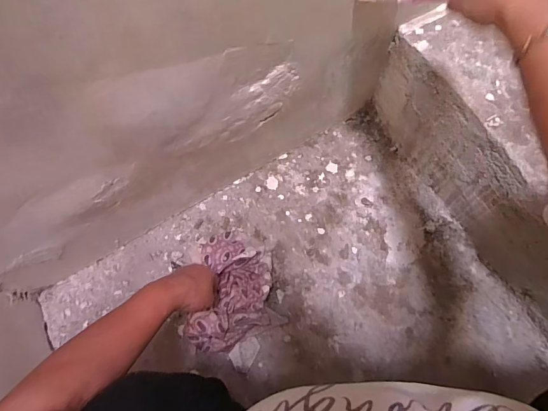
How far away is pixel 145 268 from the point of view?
664mm

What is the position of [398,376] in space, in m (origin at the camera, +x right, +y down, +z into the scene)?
(0.210, 0.289, 0.613)

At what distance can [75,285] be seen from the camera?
0.641 m

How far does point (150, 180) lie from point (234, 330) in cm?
27.4

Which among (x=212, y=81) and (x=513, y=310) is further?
(x=513, y=310)

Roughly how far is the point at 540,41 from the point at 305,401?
334 millimetres

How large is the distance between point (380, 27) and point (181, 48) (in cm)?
31.8

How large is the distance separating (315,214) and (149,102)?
0.394 meters

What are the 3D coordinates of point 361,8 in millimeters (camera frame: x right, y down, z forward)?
(114, -257, 473)

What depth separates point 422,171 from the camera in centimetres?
68.5

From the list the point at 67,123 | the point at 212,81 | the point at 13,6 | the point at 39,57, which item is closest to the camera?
the point at 13,6

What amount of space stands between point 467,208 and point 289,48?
40.9 cm

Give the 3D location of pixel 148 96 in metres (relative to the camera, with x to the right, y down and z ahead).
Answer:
(-0.141, -0.123, 0.407)

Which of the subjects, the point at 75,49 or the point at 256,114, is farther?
the point at 256,114

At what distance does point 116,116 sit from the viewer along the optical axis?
15.98 inches

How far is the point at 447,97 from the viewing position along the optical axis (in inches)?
21.20

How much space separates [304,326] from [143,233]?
13.36 inches

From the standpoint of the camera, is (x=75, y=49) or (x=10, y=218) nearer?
(x=75, y=49)

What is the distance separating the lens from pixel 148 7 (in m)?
0.330

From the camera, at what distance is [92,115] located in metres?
0.388

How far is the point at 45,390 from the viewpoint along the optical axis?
0.310 m

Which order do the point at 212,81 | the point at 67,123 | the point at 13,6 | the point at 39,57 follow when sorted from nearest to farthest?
the point at 13,6, the point at 39,57, the point at 67,123, the point at 212,81

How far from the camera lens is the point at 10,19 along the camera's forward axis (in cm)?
27.4
